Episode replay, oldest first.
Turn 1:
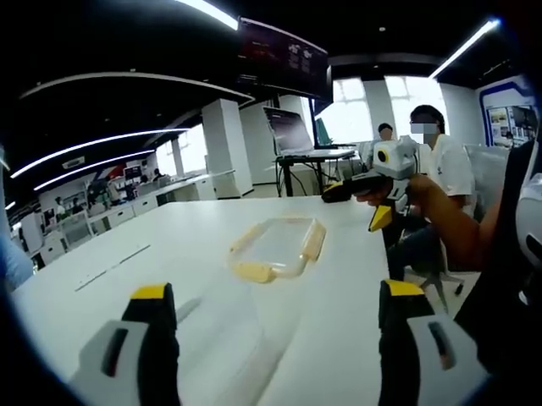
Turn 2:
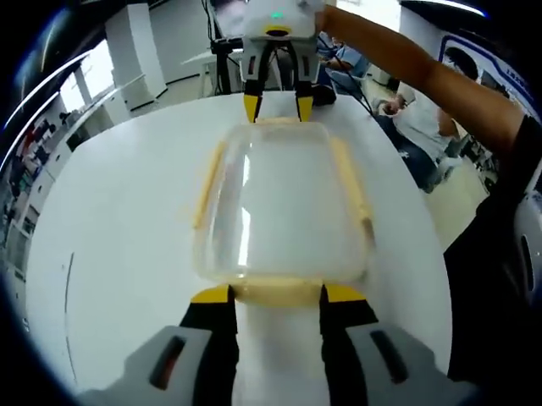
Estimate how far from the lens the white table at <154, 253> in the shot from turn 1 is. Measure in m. 0.37
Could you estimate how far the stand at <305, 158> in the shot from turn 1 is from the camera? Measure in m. 0.67
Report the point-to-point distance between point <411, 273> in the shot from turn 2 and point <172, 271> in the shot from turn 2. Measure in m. 0.25
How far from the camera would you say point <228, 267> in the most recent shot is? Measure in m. 0.15
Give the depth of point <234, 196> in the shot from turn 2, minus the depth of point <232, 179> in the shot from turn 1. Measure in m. -4.02
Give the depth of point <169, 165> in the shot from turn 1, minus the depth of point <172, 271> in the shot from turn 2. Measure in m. 5.39
